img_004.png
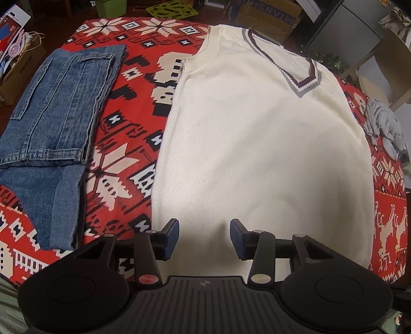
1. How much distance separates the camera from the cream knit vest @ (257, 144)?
about 252mm
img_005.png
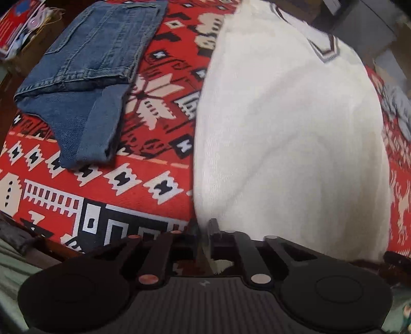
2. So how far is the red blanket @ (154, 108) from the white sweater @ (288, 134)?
about 158mm
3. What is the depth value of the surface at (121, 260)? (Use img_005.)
about 67mm
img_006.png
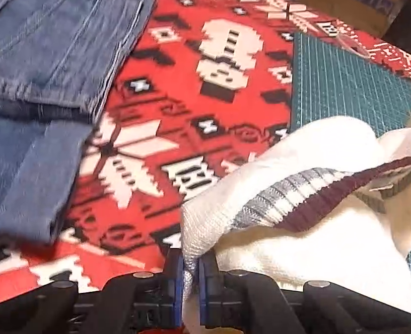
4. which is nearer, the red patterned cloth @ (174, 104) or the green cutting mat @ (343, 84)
the red patterned cloth
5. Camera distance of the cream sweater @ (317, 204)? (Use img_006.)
about 147mm
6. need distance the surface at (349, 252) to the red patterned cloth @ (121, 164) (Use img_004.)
about 375mm
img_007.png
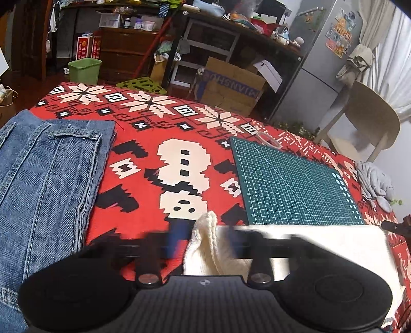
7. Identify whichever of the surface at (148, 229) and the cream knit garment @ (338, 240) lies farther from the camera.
the cream knit garment @ (338, 240)
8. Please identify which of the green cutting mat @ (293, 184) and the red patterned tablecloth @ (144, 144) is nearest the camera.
the red patterned tablecloth
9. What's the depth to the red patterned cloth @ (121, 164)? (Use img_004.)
about 215mm
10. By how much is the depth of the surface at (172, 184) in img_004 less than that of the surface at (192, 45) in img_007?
1146mm
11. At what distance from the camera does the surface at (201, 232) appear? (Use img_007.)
about 150mm
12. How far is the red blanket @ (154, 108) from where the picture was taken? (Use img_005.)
about 203mm
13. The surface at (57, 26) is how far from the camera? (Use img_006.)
about 290mm
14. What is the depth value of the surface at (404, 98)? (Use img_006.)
about 421mm
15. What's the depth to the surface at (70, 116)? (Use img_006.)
about 242mm
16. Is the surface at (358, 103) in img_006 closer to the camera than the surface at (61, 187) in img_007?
no
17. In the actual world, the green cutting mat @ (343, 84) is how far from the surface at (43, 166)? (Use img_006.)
about 329mm
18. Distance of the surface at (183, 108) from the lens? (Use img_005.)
about 208mm
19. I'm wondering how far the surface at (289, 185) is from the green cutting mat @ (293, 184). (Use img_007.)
about 10mm
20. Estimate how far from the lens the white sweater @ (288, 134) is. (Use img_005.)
about 206mm
